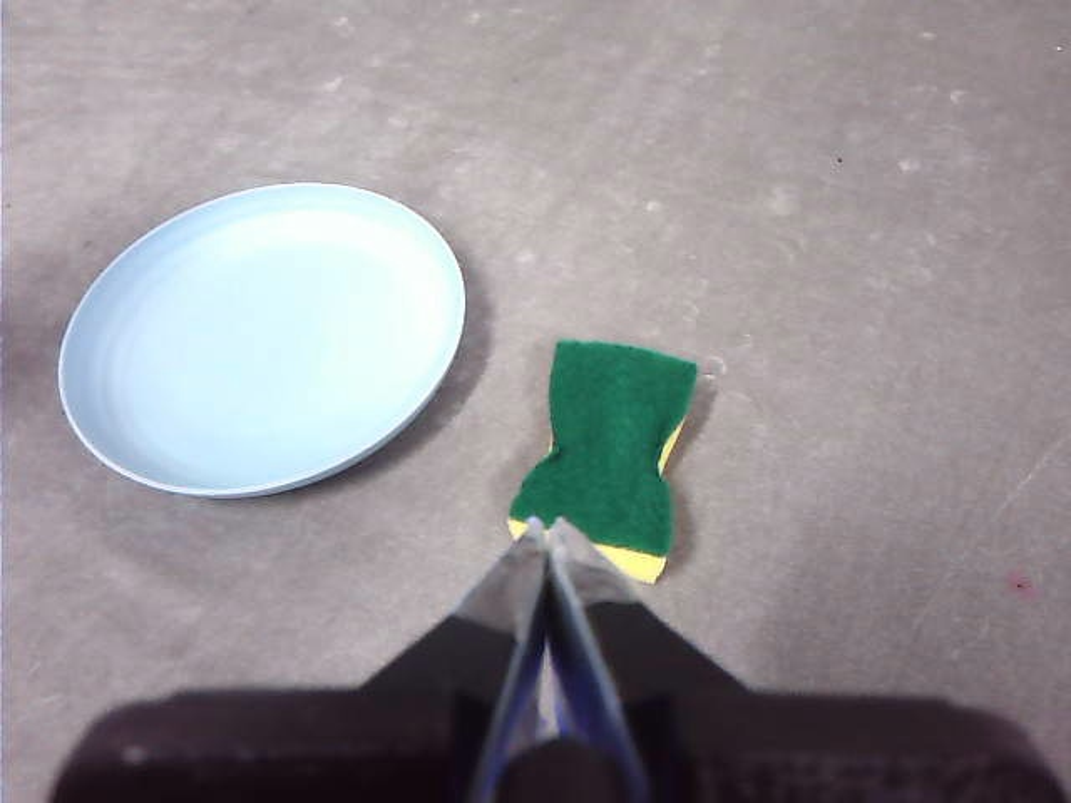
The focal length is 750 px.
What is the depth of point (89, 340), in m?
0.378
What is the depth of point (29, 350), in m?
0.410
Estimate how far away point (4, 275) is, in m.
0.443
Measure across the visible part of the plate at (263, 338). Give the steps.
Physical size: about 19.6 cm
Opposite edges: (60, 400), (463, 282)
Size in the image = sqrt((463 - 60)^2 + (400 - 282)^2) = 420 px
